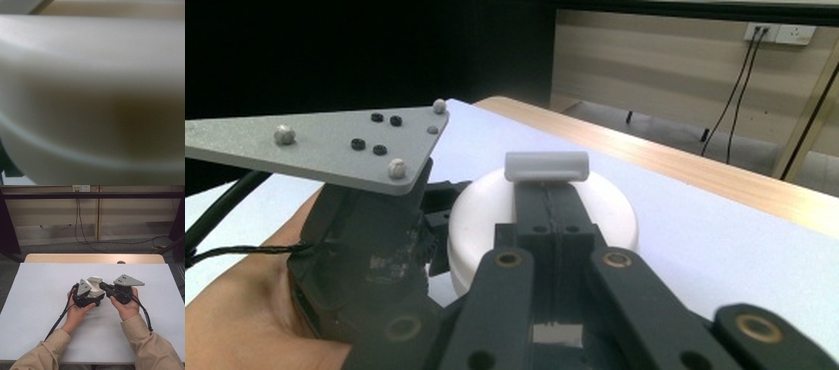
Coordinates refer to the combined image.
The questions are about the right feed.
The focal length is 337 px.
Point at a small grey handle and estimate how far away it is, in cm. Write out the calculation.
Location: (548, 165)
Edge pixels: (505, 167), (588, 165)
Size in pixels = √((588 − 505)² + (167 − 165)²) = 83 px
Actual size ≈ 2.8 cm
Distance = focal length × actual size ÷ size in pixels = 337 × 2.8 ÷ 83 = 11.4 cm
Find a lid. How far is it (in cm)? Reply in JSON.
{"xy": [602, 202], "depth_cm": 13.2}
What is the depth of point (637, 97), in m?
1.410
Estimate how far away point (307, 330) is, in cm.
13.4
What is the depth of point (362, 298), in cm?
12.1
